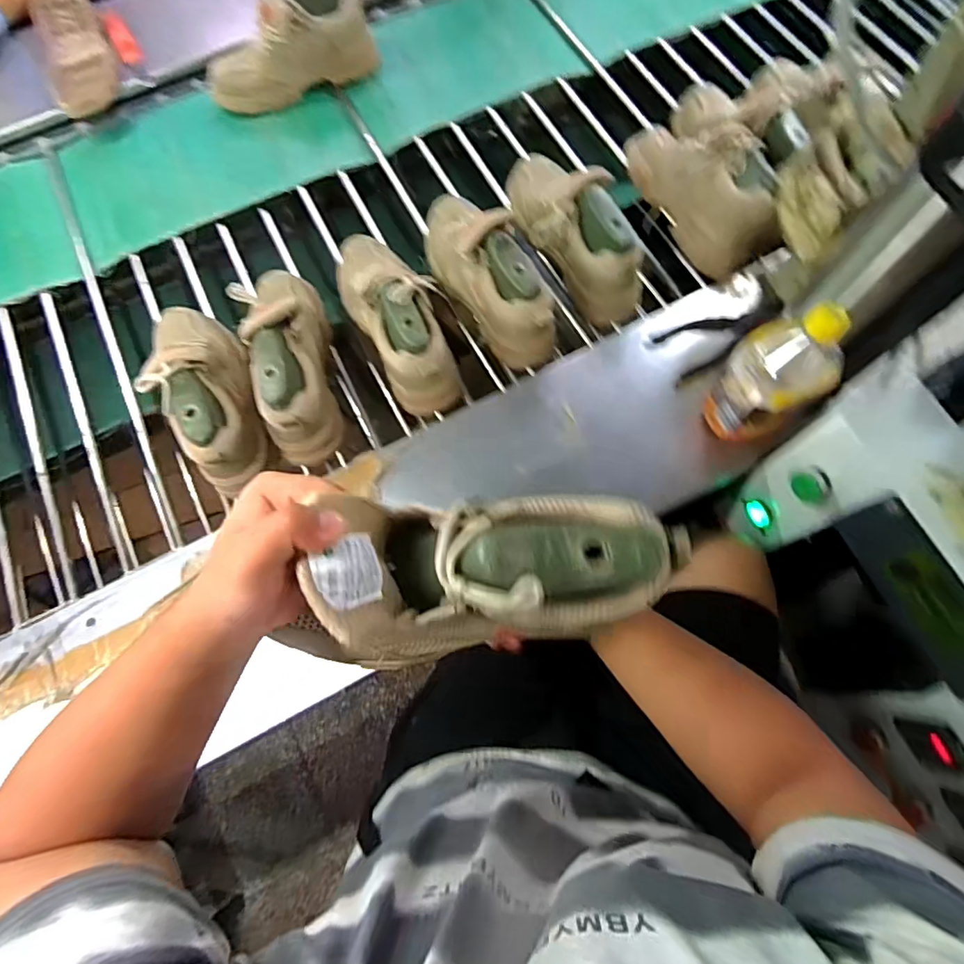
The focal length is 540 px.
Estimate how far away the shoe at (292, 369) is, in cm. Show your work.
Edges: (269, 271), (319, 467)
Actual size parallel to the image plane ≈ 26.4 cm
Size in pixels = √((319 − 269)² + (467 − 271)²) = 202 px
Distance = focal length × actual size / size in pixels = 540 × 26.4 / 202 = 70.6 cm
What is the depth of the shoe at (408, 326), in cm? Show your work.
Edges: (354, 234), (454, 409)
Actual size parallel to the image plane ≈ 26.4 cm
Size in pixels = √((454 − 354)² + (409 − 234)²) = 202 px
Distance = focal length × actual size / size in pixels = 540 × 26.4 / 202 = 70.6 cm
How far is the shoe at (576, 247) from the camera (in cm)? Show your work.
Edges: (541, 154), (614, 327)
Actual size parallel to the image plane ≈ 26.2 cm
Size in pixels = √((614 − 541)² + (327 − 154)²) = 188 px
Distance = focal length × actual size / size in pixels = 540 × 26.2 / 188 = 75.3 cm
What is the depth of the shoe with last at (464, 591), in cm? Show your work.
Edges: (296, 575), (672, 578)
Actual size parallel to the image plane ≈ 21.7 cm
Size in pixels = √((672 − 296)² + (578 − 575)²) = 376 px
Distance = focal length × actual size / size in pixels = 540 × 21.7 / 376 = 31.2 cm
